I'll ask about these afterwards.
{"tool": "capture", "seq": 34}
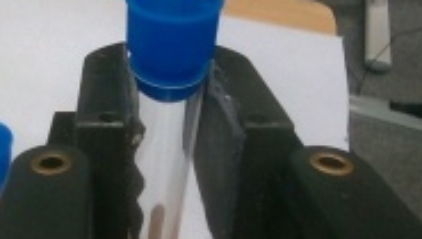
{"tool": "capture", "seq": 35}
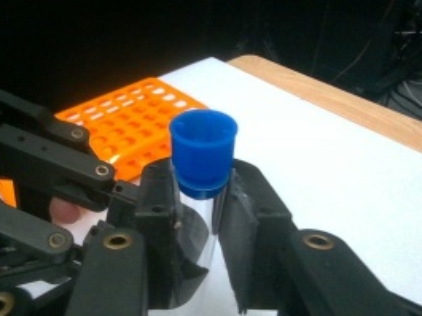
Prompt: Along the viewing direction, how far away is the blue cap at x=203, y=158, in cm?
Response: Approx. 6.9 centimeters

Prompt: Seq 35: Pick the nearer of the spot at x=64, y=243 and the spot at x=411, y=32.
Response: The spot at x=64, y=243

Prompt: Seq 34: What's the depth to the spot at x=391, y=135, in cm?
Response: Approx. 134.9 centimeters

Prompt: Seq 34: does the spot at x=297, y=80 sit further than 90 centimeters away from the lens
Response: No

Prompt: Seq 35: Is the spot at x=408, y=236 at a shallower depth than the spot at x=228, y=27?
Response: Yes

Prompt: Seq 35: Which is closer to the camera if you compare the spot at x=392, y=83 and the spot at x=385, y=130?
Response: The spot at x=385, y=130

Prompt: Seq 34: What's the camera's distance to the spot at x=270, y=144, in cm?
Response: Approx. 7.6 centimeters

